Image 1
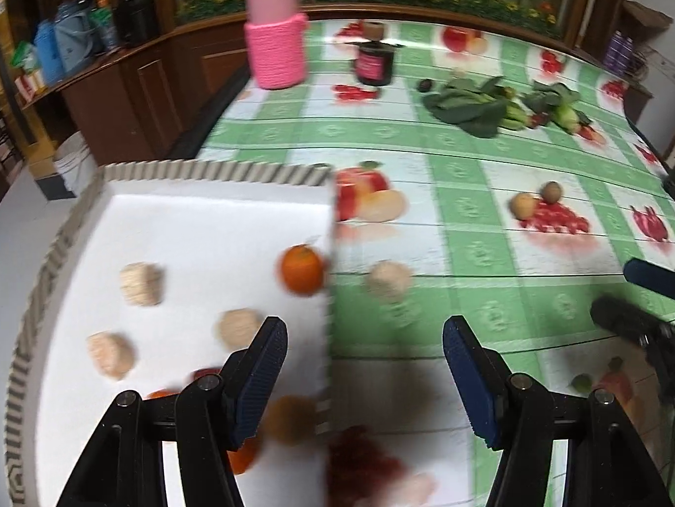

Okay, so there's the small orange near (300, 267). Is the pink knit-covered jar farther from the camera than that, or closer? farther
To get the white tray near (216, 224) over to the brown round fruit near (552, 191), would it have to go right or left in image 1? right
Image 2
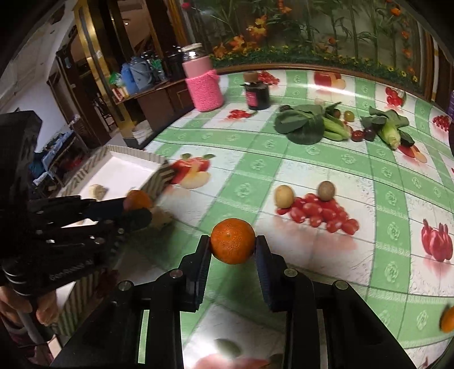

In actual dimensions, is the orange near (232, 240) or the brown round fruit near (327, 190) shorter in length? the brown round fruit
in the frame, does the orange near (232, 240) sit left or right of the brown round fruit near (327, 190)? left
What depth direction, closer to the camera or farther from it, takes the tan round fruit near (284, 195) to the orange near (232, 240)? closer
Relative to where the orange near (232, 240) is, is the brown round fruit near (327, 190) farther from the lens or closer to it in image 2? farther
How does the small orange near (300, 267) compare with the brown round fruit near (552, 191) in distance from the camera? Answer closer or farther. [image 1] closer
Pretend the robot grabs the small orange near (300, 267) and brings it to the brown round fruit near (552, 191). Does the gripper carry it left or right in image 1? right
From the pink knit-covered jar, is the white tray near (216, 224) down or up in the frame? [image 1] down
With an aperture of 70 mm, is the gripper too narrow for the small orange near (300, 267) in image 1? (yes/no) no
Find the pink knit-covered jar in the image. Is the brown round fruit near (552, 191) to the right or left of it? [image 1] right
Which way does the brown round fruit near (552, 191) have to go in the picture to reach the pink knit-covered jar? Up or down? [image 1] up
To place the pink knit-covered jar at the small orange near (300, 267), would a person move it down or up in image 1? down
